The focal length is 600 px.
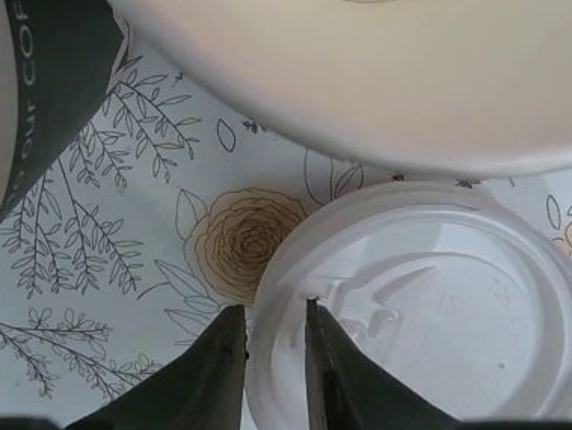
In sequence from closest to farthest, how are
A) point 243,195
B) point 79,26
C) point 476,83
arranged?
point 476,83, point 79,26, point 243,195

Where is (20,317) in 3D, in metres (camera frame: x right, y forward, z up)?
(-0.086, 0.189, -0.033)

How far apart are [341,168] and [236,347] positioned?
2.67 inches

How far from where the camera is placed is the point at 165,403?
0.084m

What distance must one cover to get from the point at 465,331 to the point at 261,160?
0.075 m

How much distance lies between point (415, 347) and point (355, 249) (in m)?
0.035

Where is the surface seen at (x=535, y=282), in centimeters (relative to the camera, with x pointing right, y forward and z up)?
(6.7, 16.0, -1.8)

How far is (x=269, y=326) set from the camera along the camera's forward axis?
6.19 inches

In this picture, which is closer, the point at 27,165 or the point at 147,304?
the point at 27,165

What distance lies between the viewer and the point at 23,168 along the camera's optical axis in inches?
3.19

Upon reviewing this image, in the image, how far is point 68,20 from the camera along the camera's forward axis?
0.301 feet

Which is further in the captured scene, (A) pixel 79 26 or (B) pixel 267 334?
(B) pixel 267 334

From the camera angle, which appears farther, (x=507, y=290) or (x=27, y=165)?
(x=507, y=290)

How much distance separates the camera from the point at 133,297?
0.186 metres

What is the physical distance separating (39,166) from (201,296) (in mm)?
97

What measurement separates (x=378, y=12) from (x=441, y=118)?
3.49 inches

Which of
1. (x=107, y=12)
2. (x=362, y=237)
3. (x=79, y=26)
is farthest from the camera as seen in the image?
(x=362, y=237)

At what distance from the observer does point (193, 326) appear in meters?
0.189

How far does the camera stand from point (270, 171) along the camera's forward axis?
171mm

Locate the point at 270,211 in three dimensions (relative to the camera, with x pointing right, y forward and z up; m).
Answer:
(-0.004, 0.175, 0.001)

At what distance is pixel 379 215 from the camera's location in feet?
0.497

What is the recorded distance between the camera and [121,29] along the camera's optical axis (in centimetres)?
13.4
